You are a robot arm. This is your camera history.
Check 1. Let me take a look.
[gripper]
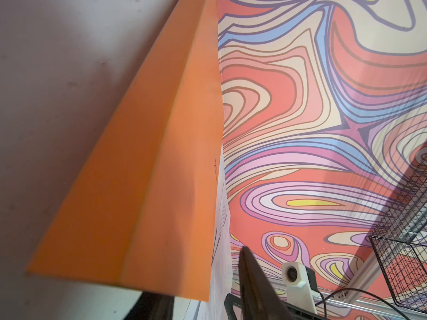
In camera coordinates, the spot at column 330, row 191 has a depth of 49.1 cm.
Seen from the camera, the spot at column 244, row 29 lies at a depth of 31.8 cm.
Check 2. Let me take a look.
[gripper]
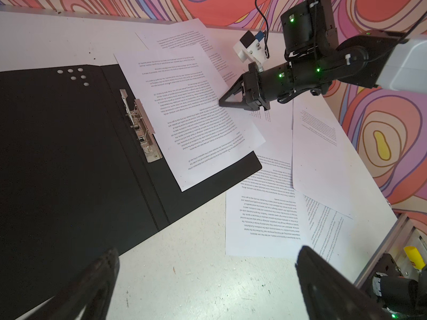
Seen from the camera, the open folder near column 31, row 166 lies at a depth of 23.5 cm.
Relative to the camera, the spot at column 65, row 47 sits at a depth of 31.7 cm.
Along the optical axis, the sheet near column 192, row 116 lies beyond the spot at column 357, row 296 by 31.8 cm.
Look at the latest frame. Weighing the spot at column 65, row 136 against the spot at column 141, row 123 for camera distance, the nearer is the spot at column 65, row 136.
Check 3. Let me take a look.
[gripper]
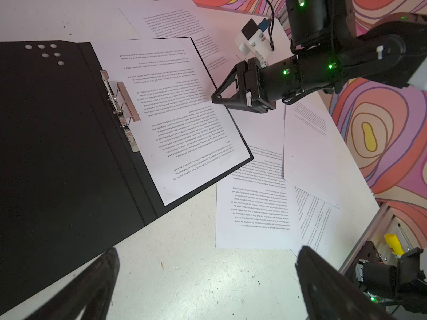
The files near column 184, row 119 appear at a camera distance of 34.6 cm.
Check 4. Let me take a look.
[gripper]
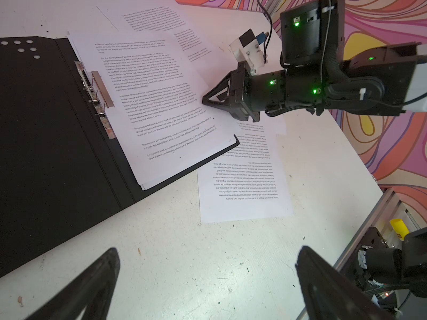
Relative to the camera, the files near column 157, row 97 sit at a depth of 34.5 cm.
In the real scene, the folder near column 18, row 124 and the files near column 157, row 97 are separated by 20.4 cm, point to point.
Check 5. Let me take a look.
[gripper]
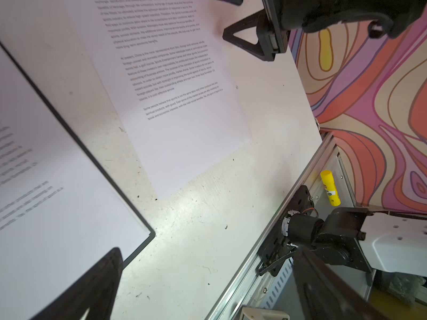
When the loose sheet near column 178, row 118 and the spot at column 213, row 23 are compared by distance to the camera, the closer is the loose sheet near column 178, row 118.
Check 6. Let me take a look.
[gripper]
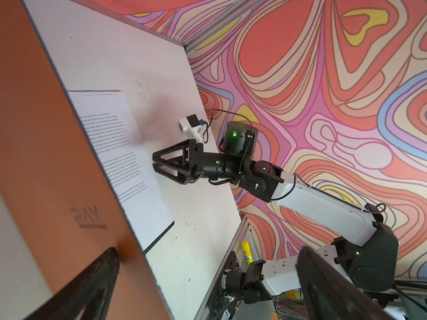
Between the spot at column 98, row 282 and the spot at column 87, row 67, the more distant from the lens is the spot at column 87, row 67.
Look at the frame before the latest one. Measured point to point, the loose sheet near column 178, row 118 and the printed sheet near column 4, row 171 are 19.3 cm apart.
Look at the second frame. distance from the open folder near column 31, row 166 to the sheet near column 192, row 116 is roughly 26.8 cm
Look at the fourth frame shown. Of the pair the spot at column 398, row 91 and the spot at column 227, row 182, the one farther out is the spot at column 227, row 182.
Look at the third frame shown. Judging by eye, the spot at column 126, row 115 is 29.3 cm from the camera.
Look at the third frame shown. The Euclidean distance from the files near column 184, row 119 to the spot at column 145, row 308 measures 28.2 cm.
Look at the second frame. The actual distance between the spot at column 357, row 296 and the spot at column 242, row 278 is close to 28.8 cm.
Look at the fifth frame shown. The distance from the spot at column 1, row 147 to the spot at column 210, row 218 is 25.8 cm.
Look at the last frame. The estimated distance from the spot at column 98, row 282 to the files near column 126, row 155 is 32.6 cm.
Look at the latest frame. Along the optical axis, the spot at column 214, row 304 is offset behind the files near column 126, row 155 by 13.0 cm.
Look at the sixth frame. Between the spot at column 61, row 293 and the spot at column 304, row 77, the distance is 72.0 cm.
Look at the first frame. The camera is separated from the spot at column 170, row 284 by 8.2 cm.
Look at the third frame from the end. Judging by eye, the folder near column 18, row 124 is 23.3 cm from the camera.
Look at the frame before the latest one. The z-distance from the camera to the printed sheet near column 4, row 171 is 16.3 cm.
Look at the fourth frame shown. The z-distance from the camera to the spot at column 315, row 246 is 37.7 cm.
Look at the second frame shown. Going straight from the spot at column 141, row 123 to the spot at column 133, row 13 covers 30.4 cm.
